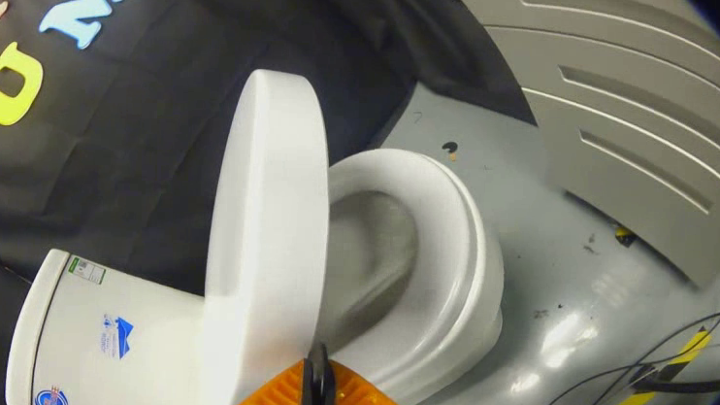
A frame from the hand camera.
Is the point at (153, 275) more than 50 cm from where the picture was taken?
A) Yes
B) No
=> A
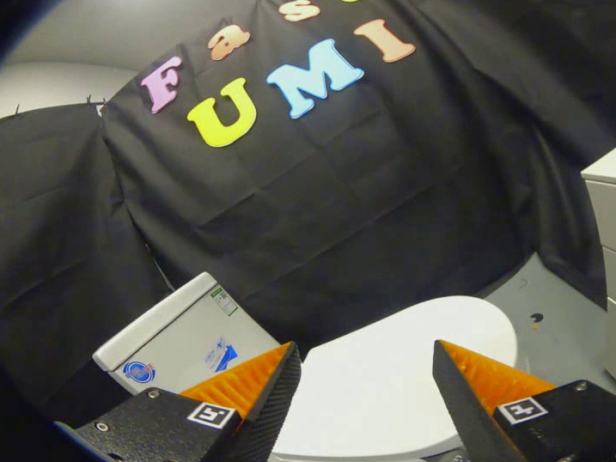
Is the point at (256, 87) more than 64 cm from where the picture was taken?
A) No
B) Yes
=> B
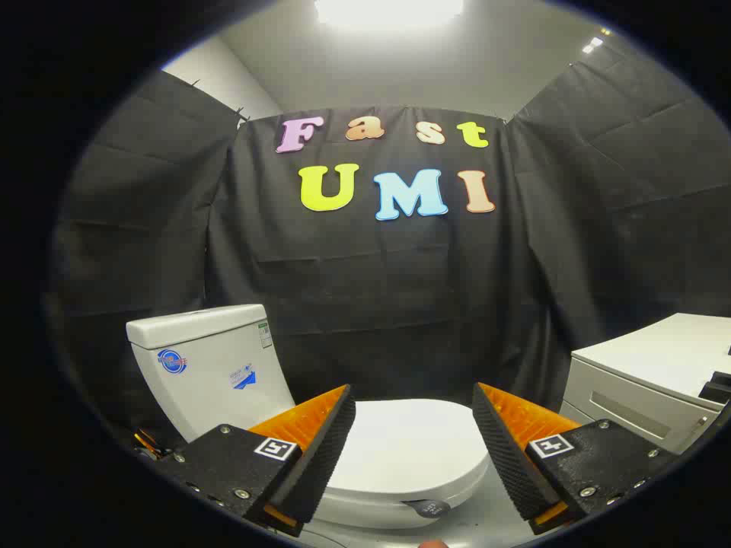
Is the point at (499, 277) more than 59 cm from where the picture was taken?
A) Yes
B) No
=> A
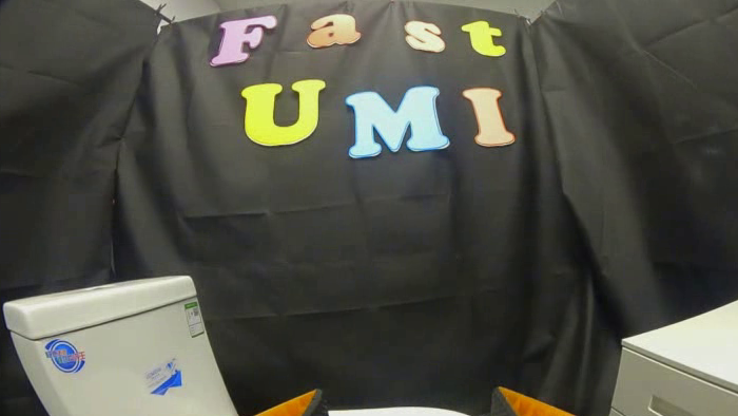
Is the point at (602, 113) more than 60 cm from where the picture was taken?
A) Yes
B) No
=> A
